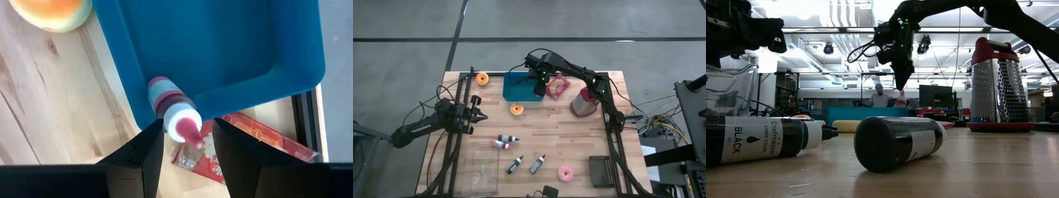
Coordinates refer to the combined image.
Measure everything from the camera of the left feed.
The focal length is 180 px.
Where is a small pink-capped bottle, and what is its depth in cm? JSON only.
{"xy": [175, 110], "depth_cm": 13.1}
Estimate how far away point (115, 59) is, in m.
0.154
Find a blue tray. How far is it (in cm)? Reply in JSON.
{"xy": [220, 50], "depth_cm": 22.5}
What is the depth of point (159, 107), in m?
0.155
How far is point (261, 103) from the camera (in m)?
0.180
